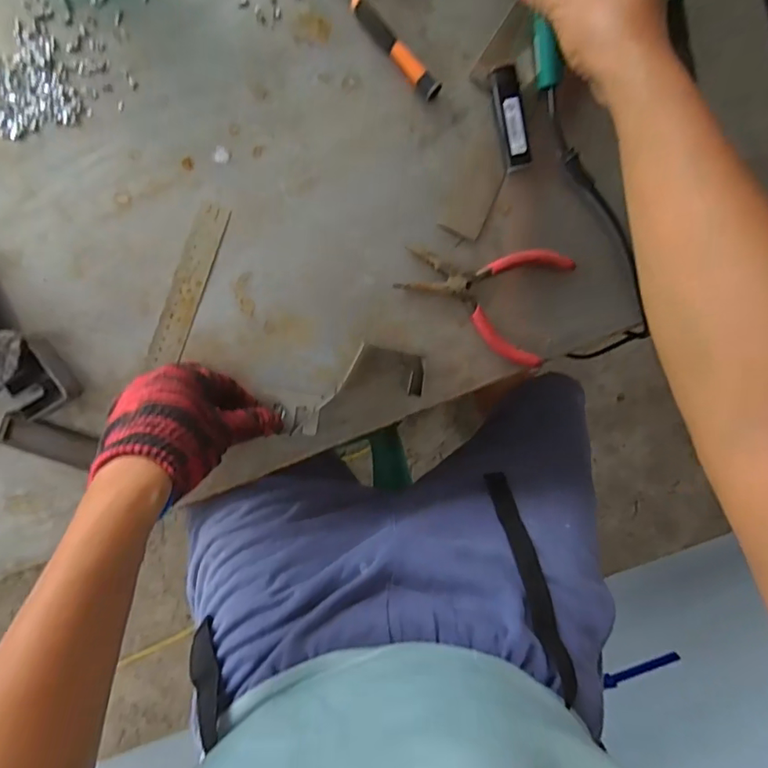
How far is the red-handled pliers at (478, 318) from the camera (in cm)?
44.4
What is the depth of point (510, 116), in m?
0.423
